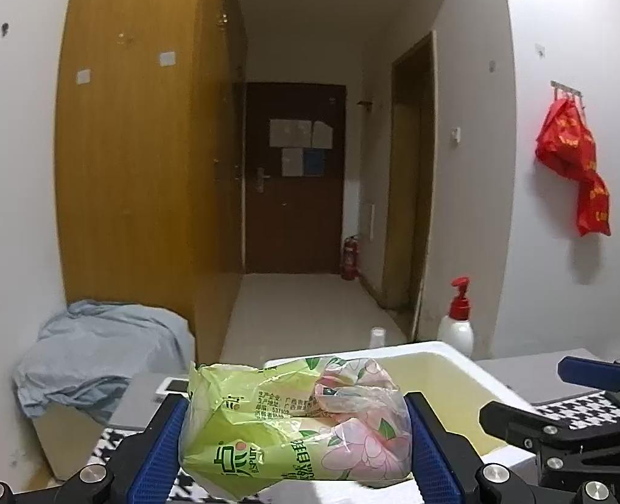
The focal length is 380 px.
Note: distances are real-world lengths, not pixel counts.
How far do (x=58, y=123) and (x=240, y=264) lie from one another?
2.46 meters

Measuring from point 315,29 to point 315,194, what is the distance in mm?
1781

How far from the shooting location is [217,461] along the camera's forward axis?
0.275ft

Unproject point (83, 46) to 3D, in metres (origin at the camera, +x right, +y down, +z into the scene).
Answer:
(-0.900, -0.881, 1.163)

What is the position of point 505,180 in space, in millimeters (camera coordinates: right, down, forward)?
(823, -321, 1416)

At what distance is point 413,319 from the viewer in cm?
238.4

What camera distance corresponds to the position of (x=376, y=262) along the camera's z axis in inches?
128.40

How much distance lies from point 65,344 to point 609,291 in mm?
2483

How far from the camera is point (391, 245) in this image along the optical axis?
9.793 ft

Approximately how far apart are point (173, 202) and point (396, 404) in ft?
4.51

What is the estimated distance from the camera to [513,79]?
1281 mm

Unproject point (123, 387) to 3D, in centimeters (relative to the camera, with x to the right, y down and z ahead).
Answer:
(-54.8, 38.4, 94.8)

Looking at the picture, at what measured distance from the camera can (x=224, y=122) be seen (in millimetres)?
2278

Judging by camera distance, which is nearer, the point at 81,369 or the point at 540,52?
the point at 81,369

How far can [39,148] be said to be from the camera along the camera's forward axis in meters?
1.13

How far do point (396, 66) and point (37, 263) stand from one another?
2.69 metres

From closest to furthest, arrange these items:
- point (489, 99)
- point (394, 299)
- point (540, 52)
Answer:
point (540, 52) → point (489, 99) → point (394, 299)

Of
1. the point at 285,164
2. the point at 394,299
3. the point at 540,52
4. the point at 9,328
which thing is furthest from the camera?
the point at 285,164

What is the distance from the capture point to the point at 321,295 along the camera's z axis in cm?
338.0

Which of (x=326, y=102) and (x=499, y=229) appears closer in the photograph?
(x=499, y=229)

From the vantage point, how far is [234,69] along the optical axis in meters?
2.59

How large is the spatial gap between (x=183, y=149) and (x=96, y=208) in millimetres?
426

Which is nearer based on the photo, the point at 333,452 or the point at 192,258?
the point at 333,452
